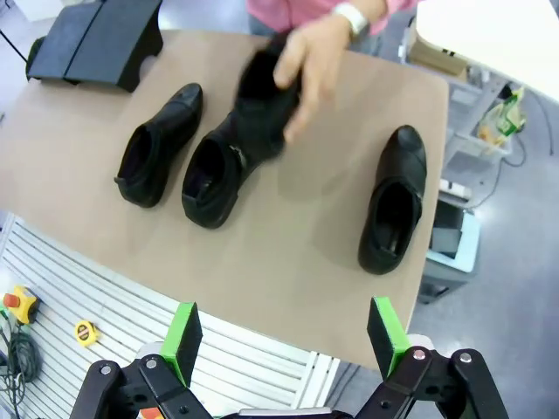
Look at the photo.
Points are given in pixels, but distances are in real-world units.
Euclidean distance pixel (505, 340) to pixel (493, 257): 424 millimetres
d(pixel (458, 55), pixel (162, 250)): 785 millimetres
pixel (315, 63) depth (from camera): 374 millimetres
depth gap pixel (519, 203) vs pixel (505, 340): 189 millimetres
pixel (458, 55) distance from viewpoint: 611 millimetres
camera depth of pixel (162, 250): 533 millimetres
